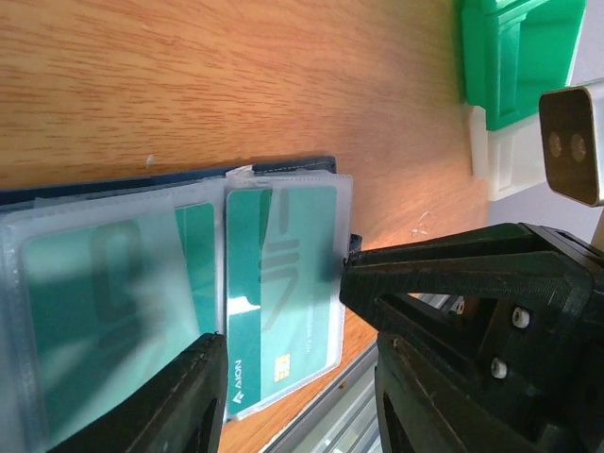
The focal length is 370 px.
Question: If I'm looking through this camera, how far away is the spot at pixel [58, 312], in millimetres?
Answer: Around 79 millimetres.

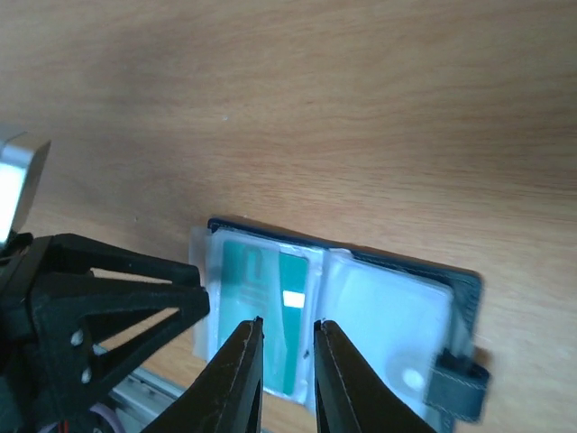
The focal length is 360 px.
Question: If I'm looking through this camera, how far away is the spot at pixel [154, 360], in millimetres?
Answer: Around 283 millimetres.

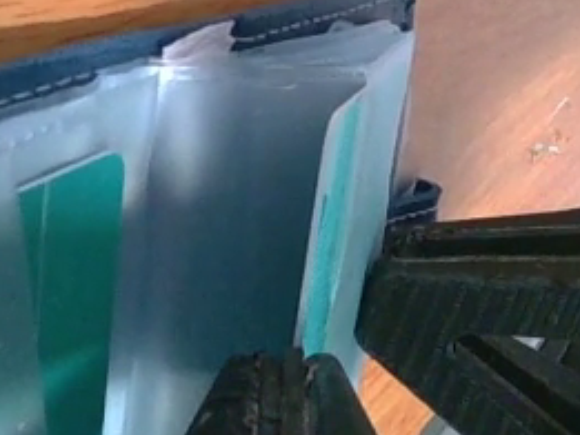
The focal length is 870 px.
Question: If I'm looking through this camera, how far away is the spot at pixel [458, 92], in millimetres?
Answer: Around 199 millimetres.

